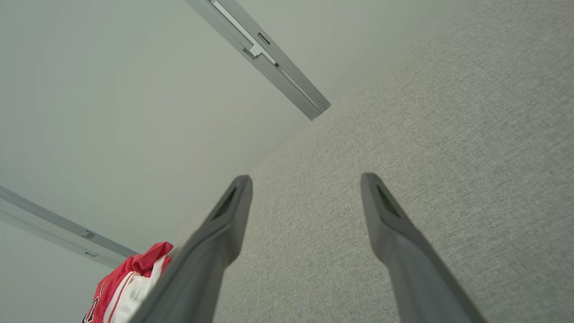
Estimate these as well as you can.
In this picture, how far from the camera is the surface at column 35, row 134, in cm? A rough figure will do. 82 centimetres
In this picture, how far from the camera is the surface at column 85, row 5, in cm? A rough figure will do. 62 centimetres
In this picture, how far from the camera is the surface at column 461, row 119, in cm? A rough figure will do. 22 centimetres
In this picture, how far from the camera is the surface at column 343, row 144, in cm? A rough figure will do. 32 centimetres
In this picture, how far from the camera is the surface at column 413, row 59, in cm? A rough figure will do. 33 centimetres
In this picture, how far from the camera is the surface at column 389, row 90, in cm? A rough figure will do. 32 centimetres
